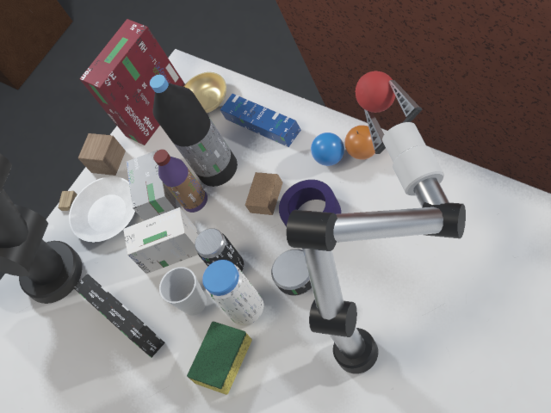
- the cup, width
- 0.07 m
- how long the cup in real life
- 0.10 m
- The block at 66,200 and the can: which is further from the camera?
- the block
